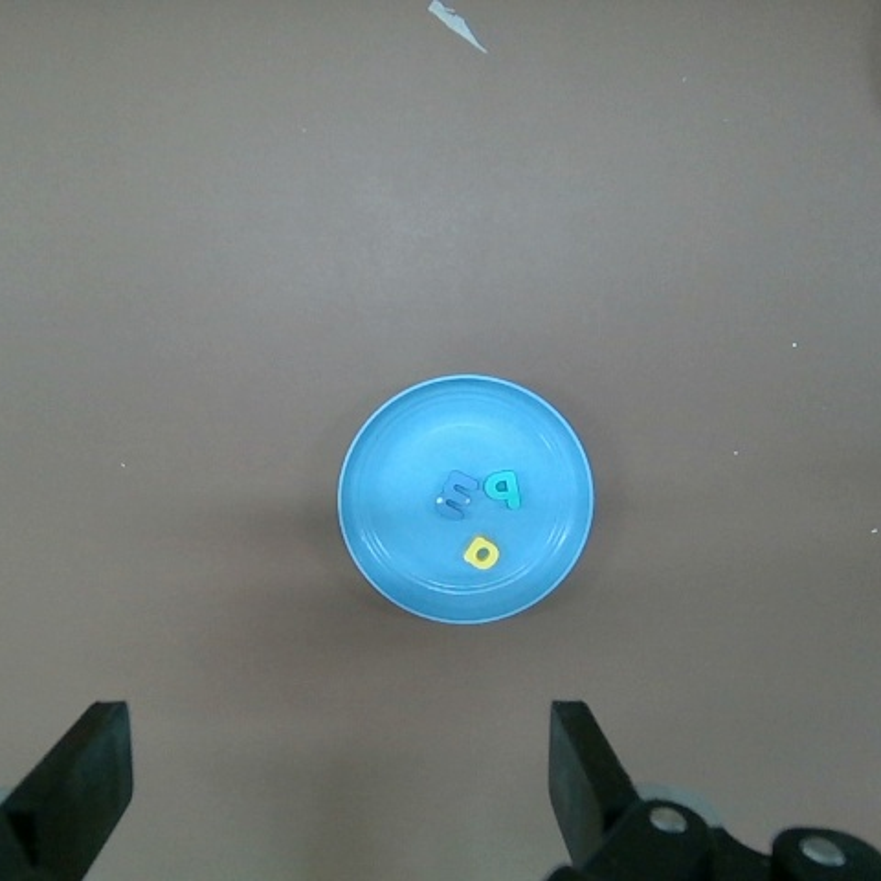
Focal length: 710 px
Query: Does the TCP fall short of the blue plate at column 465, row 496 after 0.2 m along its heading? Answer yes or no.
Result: yes
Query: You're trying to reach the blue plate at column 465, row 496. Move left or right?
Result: right
